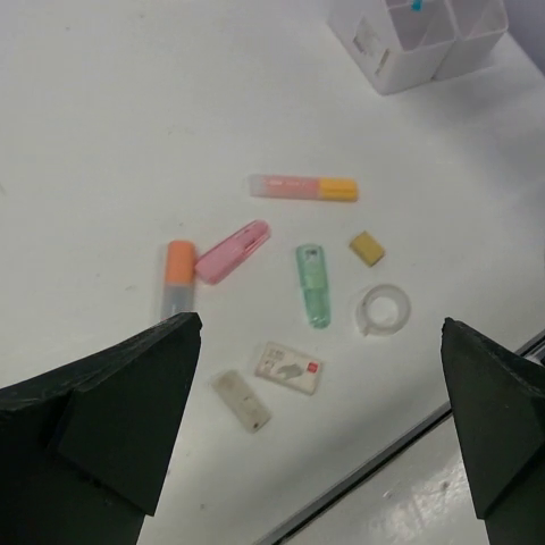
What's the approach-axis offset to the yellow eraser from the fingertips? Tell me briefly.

238 mm.

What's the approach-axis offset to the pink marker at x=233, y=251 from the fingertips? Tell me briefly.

205 mm.

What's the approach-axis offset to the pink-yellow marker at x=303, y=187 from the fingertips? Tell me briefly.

291 mm.

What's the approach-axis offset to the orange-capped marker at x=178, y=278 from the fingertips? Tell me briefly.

166 mm.

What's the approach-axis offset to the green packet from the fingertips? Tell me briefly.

186 mm.

